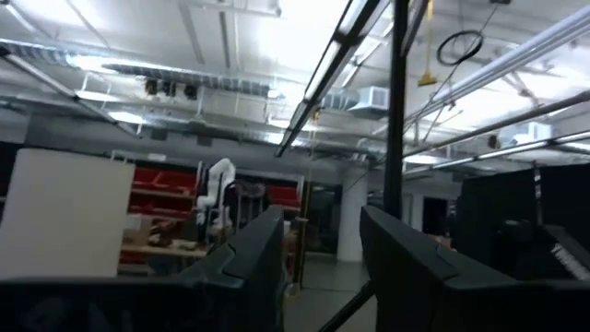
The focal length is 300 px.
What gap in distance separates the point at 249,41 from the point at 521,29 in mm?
2611

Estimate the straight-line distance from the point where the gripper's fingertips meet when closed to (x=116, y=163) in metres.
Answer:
0.465

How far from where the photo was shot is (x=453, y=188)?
541.7 centimetres

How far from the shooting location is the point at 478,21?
2669 millimetres

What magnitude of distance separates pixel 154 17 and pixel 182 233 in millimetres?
2251

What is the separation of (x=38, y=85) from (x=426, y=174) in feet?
20.500

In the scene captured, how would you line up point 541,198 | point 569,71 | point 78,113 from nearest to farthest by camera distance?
1. point 541,198
2. point 569,71
3. point 78,113

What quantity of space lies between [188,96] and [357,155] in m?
2.995

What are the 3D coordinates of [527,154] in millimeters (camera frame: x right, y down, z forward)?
(3625, -222, 4638)

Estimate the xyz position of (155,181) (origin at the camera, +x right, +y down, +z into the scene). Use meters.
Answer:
(-1.783, 0.158, 3.746)

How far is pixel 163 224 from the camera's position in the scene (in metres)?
2.904

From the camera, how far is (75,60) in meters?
3.623

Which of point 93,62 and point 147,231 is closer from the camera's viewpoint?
point 147,231

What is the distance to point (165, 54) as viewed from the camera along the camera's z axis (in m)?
3.630

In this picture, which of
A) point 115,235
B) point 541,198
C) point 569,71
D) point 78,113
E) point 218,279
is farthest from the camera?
point 78,113

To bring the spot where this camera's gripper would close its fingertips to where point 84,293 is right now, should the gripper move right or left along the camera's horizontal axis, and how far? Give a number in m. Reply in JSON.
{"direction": "left", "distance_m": 0.035}

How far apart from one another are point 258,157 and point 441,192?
333.2 centimetres

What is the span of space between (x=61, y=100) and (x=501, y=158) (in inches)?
268.11

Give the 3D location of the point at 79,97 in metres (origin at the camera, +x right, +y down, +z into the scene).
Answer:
(-3.128, -1.028, 4.257)

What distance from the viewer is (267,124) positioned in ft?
15.584

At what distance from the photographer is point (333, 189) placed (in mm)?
5506

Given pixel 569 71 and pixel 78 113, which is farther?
pixel 78 113

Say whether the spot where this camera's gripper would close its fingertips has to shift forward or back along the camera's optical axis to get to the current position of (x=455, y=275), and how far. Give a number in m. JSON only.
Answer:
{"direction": "back", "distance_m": 0.050}

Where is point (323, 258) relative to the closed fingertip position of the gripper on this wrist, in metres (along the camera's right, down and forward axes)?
(0.460, 1.595, 5.244)

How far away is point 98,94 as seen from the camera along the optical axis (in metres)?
4.320

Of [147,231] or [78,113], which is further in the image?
[78,113]

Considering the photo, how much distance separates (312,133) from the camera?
494.2 cm
